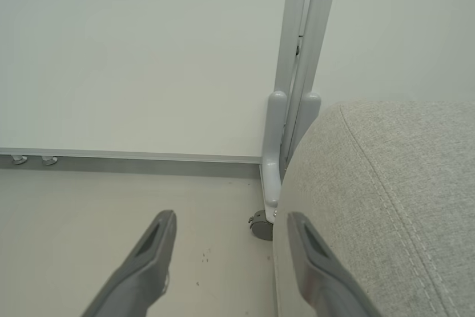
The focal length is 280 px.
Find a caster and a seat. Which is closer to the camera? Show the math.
Caster: pixel (261, 226), depth ≈ 56.0 cm
Seat: pixel (454, 220), depth ≈ 15.8 cm
Compare the depths: 15.8 < 56.0
Answer: seat
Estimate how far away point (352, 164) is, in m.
0.235
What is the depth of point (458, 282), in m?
0.135
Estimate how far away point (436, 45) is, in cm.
49.6
